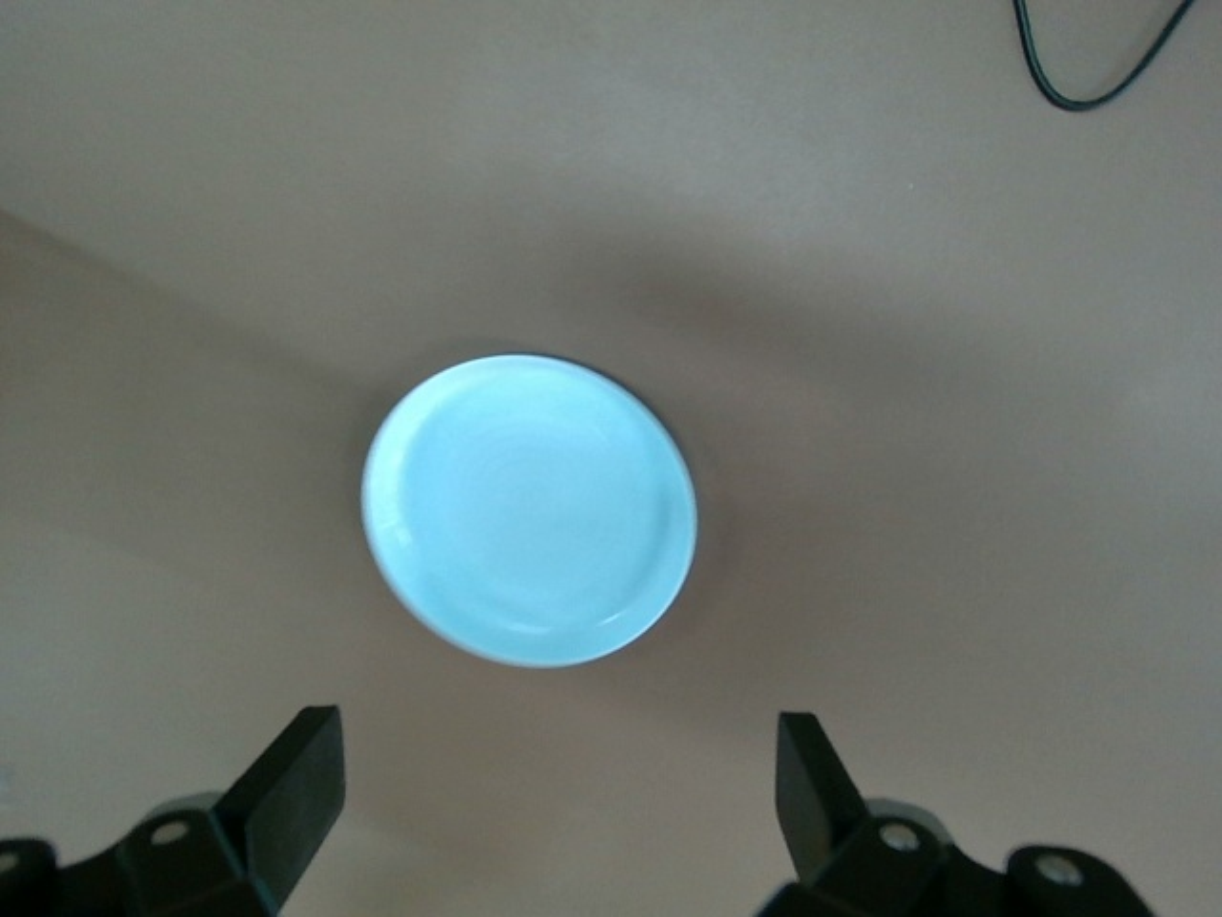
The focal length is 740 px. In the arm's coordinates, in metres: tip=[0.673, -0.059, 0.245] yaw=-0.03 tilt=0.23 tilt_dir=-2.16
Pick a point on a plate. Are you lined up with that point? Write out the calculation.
Plate: pixel (527, 497)
Where the gripper would land: (646, 436)
Error right in the picture ~ -0.069 m
Error up in the picture ~ -0.040 m
Picture right, in the arm's axes = (cos(yaw), sin(yaw)) = (cos(-0.03), sin(-0.03)) = (1.000, -0.030)
Picture up, in the arm's axes = (-sin(yaw), cos(yaw)) = (0.030, 1.000)
Move = error right * picture right + error up * picture up = -0.069 * (1.000, -0.030) + (-0.040) * (0.030, 1.000) = (-0.070, -0.038) m
Target = tip + move = (0.673, -0.059) + (-0.070, -0.038) = (0.603, -0.097) m
Distance to move = sqrt((-0.070)**2 + (-0.038)**2) = 0.080 m
Lined up (within 0.02 m)? 0.080 >= 0.02, so no
